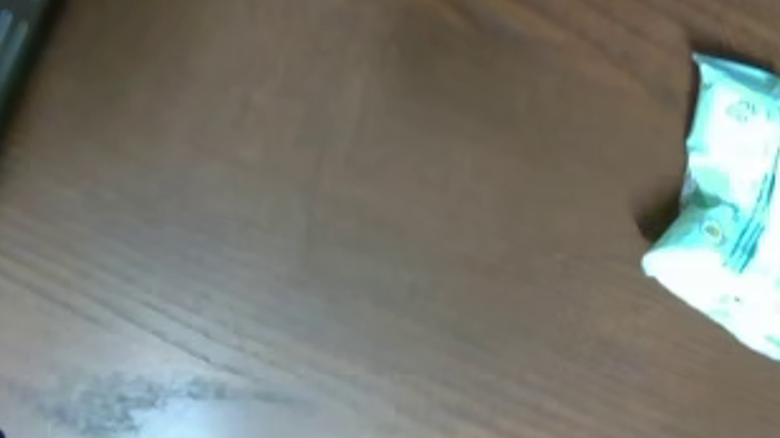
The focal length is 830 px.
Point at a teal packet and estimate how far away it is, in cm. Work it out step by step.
Position in the image: (735, 256)
Edges: (718, 322), (779, 79)
Apparent size = sqrt((779 - 718)^2 + (322 - 79)^2) = 251 px
Real size: about 11.2 cm
Distance = focal length * real size / apparent size = 830 * 11.2 / 251 = 37.0 cm
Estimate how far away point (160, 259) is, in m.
0.36
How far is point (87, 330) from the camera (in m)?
0.35
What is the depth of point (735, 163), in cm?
34.9
